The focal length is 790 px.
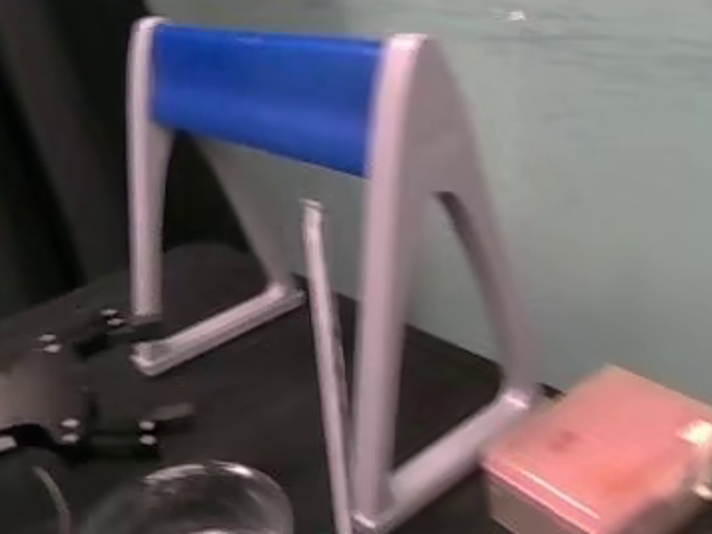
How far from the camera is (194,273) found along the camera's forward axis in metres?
0.836

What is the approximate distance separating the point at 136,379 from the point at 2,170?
0.541 meters

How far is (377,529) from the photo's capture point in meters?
0.455

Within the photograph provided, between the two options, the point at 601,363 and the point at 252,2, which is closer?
the point at 601,363

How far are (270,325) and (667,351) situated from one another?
42.0 cm

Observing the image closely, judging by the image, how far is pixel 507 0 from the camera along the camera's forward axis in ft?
2.662

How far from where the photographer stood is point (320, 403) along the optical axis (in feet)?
1.951

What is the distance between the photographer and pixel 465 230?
17.85 inches

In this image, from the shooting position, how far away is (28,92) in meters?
0.952

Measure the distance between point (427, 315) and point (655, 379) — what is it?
1.244ft

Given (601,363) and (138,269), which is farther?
(601,363)

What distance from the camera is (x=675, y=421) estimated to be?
0.439 m

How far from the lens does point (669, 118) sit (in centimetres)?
72.0

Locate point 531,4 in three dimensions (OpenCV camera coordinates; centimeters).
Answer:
(17.0, -25.4, 78.8)

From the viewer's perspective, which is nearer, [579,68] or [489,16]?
[579,68]

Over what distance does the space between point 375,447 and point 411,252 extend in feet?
0.367

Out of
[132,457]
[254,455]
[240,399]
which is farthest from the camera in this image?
[240,399]

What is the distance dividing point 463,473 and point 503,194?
1.587 feet

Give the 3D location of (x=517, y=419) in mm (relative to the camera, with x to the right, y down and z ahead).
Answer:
(108, 102, 521)

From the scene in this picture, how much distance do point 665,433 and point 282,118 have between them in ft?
0.928

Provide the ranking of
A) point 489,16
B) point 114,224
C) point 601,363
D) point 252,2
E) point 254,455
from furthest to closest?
point 252,2, point 114,224, point 601,363, point 489,16, point 254,455

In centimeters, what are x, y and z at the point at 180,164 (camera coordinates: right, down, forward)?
(-27.4, -15.9, 123.8)

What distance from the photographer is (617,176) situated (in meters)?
0.788
